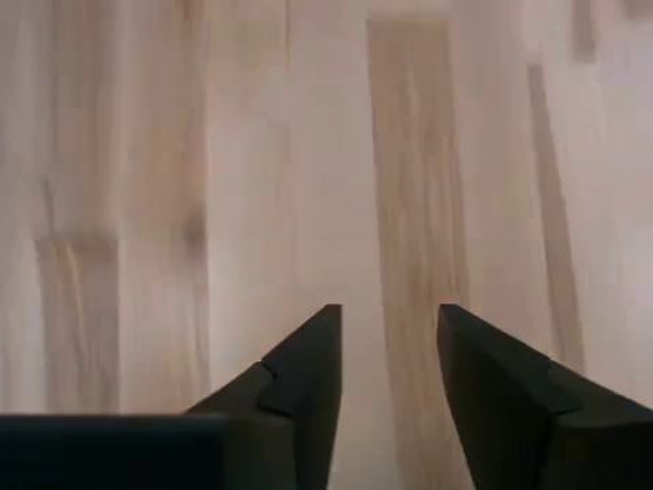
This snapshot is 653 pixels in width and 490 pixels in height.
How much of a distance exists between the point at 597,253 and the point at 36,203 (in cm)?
29.1

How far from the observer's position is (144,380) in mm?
218

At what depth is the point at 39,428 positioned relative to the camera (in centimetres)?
3.6

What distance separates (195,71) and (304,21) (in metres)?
0.06

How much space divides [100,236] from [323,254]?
0.11m

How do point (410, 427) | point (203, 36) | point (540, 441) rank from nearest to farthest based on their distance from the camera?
point (540, 441) → point (410, 427) → point (203, 36)

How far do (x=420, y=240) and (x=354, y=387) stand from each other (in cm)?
8.2

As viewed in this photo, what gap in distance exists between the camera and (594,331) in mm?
229

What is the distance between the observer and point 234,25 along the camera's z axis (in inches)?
9.54

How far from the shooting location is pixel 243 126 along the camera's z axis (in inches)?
9.28

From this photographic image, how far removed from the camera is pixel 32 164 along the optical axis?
0.751 feet

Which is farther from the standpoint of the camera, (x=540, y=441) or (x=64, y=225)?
(x=64, y=225)

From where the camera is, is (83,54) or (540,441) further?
(83,54)

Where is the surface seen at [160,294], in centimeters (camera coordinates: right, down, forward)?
(-8.1, 2.4, 22.4)

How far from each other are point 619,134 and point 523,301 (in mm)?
112

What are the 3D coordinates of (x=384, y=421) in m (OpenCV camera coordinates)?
(0.029, 0.088, 0.220)

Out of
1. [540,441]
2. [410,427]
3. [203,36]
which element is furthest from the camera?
[203,36]

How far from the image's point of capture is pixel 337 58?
0.24 metres

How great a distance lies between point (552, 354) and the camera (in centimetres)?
22.7

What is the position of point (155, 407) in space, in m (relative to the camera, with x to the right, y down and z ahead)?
(-0.082, 0.078, 0.217)

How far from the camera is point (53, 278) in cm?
22.3

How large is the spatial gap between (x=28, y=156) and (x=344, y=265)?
6.55 inches
